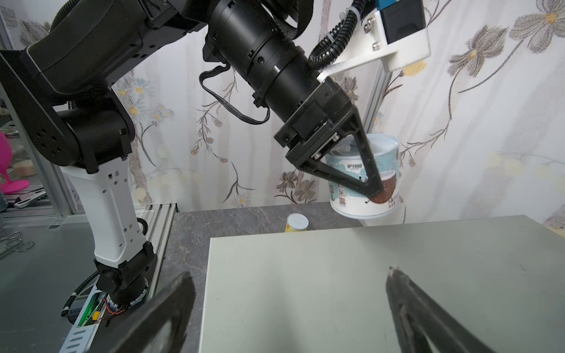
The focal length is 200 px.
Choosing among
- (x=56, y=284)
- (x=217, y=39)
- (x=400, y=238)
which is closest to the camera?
(x=217, y=39)

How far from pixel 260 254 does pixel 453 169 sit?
609mm

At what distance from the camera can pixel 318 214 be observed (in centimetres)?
83.2

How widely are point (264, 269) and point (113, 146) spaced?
0.294 m

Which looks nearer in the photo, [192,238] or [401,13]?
[401,13]

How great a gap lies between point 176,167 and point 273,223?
0.389m

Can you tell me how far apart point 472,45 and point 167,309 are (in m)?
0.756

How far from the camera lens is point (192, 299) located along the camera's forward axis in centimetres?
9.6

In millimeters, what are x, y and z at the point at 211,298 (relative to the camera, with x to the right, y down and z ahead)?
(-62, 96, 158)

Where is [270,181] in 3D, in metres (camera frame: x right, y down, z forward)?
(-0.079, 0.045, 0.830)

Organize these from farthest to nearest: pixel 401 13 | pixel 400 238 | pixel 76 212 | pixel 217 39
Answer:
pixel 76 212 > pixel 400 238 > pixel 217 39 > pixel 401 13

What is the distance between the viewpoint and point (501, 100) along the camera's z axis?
1.515 feet

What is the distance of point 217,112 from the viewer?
64.6 centimetres

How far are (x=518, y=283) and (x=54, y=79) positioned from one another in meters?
0.554

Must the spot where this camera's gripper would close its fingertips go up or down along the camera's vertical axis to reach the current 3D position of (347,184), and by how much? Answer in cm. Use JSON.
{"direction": "up", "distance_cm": 3.8}

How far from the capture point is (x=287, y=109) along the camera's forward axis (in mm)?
188

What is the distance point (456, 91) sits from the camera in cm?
54.4

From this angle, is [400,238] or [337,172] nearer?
[337,172]

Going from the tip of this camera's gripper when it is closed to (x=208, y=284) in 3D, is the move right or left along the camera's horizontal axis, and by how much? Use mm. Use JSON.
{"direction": "left", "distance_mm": 67}

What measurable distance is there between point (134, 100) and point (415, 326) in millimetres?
727

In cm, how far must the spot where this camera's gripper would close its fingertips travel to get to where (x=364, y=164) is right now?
11.8

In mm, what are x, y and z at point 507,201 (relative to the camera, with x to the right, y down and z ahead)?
(497, 70, 455)

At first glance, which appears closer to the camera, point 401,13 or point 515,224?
point 401,13

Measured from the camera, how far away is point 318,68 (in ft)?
0.588

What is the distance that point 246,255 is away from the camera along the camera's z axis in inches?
7.65

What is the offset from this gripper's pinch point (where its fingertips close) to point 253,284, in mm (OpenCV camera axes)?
(-31, 43, 78)

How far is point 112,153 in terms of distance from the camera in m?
0.302
